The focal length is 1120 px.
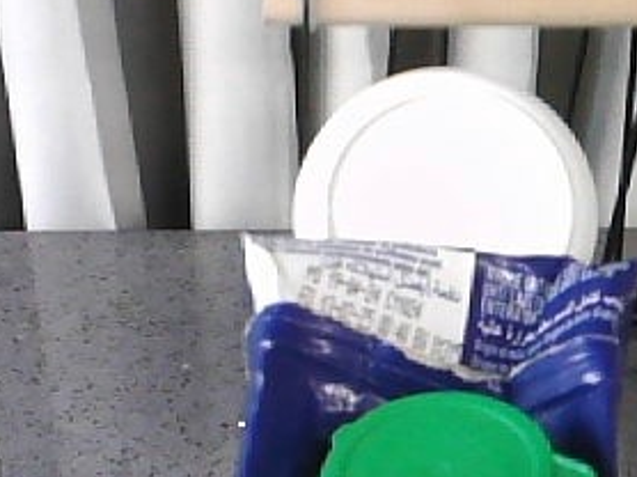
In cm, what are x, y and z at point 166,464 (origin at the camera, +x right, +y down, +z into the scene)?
(-5.7, 8.4, 42.8)

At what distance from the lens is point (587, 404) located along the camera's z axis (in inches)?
6.19

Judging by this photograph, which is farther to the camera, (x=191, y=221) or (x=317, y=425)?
(x=191, y=221)

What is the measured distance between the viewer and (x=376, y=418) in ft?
0.508

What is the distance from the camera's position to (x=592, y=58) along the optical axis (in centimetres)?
52.3

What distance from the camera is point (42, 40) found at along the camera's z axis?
518 millimetres

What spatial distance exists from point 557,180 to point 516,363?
0.466 feet

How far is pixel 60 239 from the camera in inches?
22.30

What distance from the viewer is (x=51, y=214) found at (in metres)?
0.573

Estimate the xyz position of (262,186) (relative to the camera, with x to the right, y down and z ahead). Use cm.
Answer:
(-2.8, -2.6, 56.5)

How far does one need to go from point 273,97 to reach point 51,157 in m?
0.112

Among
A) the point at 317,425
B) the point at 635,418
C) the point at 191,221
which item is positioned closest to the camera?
the point at 317,425

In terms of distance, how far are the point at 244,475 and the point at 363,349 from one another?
27 millimetres

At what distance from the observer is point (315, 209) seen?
1.033 feet

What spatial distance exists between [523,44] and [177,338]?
19.8cm

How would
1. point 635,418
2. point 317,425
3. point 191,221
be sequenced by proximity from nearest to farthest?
point 317,425
point 635,418
point 191,221

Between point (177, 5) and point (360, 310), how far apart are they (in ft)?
1.251

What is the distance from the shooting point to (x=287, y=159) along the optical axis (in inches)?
21.84

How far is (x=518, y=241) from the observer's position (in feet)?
1.005

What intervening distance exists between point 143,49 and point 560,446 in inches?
16.64

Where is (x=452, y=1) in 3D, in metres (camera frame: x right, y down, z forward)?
(0.043, -0.077, 0.359)
